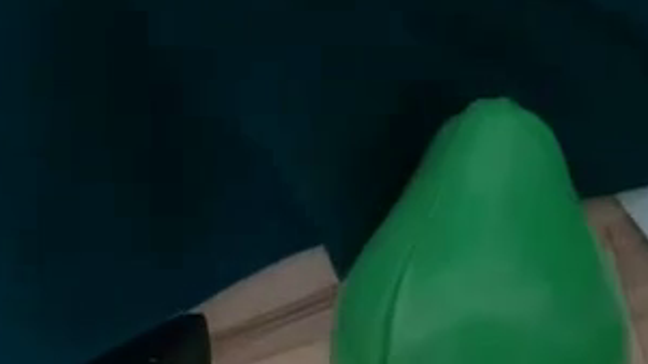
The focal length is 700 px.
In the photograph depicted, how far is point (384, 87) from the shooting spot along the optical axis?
117 millimetres

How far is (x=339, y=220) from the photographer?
0.126 meters

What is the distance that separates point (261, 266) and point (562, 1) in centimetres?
7.4

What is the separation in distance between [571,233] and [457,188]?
2.0cm

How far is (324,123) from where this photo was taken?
0.384ft

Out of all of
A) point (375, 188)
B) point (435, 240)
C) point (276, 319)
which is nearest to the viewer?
point (435, 240)

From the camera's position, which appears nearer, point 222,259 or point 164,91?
point 164,91

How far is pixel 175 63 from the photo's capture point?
0.363 ft

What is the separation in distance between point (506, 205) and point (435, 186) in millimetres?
11

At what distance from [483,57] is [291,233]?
0.048 m

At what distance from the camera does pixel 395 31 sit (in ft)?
0.374

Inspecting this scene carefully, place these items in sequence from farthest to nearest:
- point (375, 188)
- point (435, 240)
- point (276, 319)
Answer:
point (276, 319), point (375, 188), point (435, 240)

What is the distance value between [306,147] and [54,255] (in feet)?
0.167

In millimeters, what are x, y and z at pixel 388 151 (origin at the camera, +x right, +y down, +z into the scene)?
(11, -5, 122)

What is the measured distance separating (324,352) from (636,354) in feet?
0.220

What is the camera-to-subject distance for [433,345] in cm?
10.2

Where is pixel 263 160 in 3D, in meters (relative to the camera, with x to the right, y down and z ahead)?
(-0.010, -0.003, 0.121)

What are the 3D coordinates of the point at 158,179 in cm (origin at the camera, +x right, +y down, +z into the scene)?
(-2.8, 0.0, 12.3)

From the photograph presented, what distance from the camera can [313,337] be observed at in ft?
0.478

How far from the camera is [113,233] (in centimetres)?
12.9

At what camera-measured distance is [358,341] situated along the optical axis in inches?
4.21

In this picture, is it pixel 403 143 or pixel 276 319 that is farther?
pixel 276 319

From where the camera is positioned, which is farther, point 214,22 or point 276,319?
point 276,319
